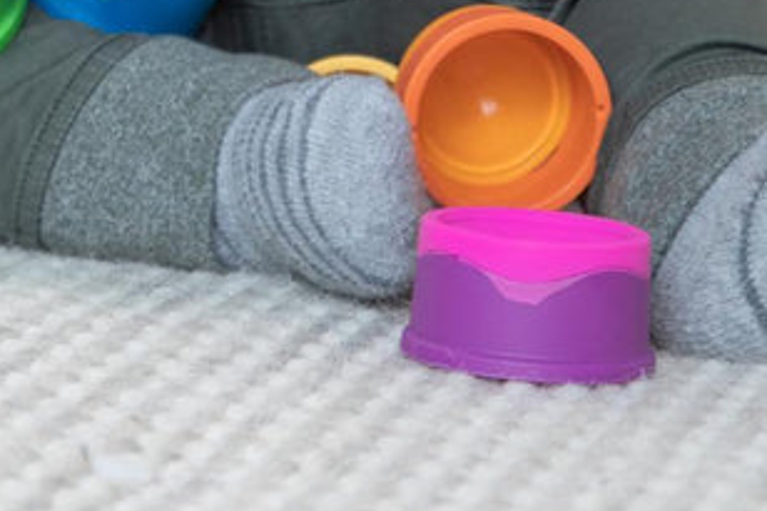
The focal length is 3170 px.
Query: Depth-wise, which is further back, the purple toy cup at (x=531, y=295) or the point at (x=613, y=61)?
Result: point at (x=613, y=61)
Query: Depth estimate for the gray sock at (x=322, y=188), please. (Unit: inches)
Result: 31.1
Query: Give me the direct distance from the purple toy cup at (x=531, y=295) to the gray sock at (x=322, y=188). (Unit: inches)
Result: 2.6
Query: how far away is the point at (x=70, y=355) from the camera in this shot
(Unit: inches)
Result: 30.1
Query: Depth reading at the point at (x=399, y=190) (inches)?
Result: 31.2
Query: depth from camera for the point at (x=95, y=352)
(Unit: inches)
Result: 30.2
